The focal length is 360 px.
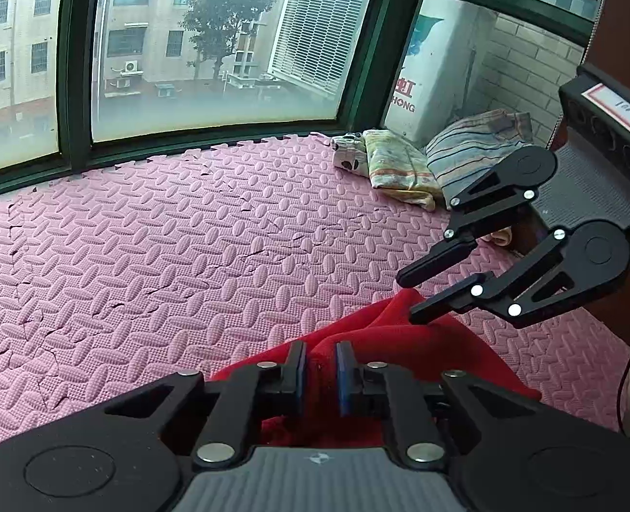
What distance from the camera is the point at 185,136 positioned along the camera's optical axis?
0.588 meters

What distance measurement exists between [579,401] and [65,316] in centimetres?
52.7

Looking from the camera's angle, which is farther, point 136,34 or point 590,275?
point 136,34

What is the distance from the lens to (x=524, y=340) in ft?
1.184

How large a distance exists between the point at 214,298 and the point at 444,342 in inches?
8.17

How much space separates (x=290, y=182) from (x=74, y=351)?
1.277 feet

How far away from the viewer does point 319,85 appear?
73.8cm

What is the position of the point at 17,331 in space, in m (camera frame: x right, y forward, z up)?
(-0.262, 0.229, -0.065)

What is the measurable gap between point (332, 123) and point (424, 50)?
0.393m

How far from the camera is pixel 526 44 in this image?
908 millimetres

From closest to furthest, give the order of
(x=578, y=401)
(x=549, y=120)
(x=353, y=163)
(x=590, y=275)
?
1. (x=590, y=275)
2. (x=578, y=401)
3. (x=353, y=163)
4. (x=549, y=120)

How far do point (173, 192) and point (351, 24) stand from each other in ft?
1.818

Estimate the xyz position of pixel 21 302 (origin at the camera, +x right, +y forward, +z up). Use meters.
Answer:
(-0.279, 0.254, -0.042)

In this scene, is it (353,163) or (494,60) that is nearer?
(353,163)

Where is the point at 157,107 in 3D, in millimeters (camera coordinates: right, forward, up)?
(-269, 536, 254)

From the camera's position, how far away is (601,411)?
284mm

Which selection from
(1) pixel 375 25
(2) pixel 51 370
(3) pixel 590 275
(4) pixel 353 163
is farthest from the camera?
(1) pixel 375 25

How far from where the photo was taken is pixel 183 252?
0.363 m

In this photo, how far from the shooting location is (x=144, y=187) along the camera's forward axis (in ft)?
1.453

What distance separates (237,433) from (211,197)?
43.0 cm

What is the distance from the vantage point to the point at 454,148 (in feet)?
1.951

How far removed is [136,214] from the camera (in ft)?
1.299
